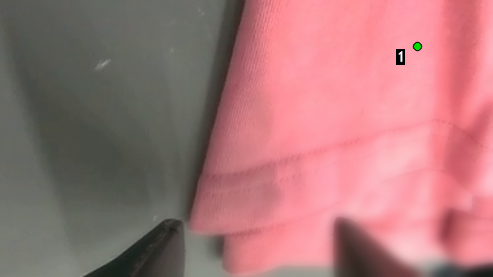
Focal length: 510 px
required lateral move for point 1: right
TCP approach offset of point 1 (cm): 5.5
